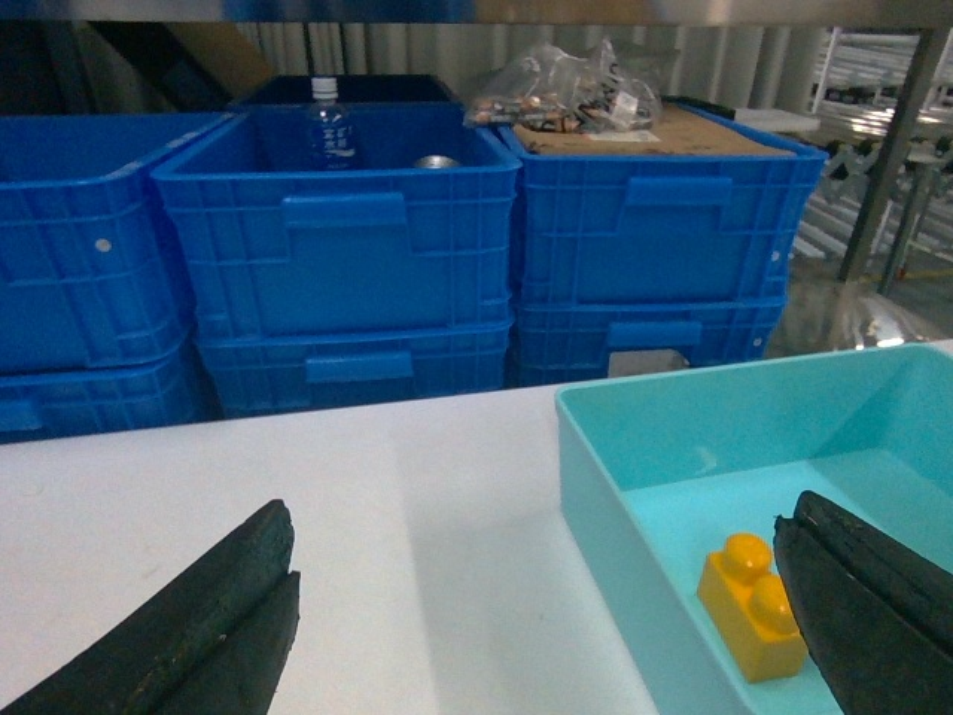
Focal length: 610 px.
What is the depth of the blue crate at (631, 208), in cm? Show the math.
True size ≈ 29.7 cm
Endpoints: (521, 213), (804, 202)
Size in the image = √((804 - 521)² + (213 - 202)²) = 283 px
Depth = focal length · true size / size in the image = 610 · 29.7 / 283 = 64.0 cm
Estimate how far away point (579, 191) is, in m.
0.584
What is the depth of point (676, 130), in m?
0.771
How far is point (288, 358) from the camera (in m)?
0.582
